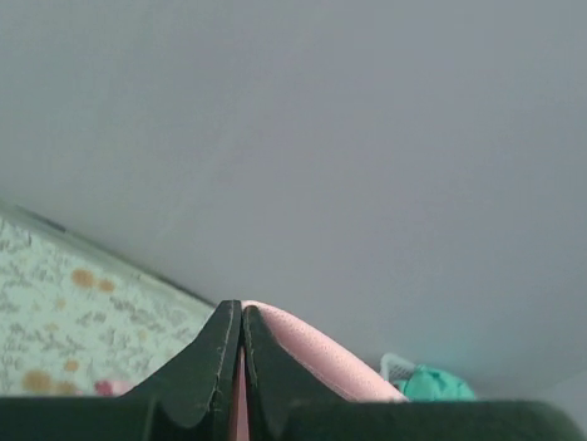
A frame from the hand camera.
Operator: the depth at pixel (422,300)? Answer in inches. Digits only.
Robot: 35.4
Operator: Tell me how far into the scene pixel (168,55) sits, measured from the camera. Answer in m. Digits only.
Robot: 0.655
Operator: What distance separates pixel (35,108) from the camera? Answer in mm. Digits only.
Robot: 696
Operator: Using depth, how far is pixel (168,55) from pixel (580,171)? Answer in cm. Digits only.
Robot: 59.2
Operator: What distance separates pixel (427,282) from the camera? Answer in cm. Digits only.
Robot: 87.2
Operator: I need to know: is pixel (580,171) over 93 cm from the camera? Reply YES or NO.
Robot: NO
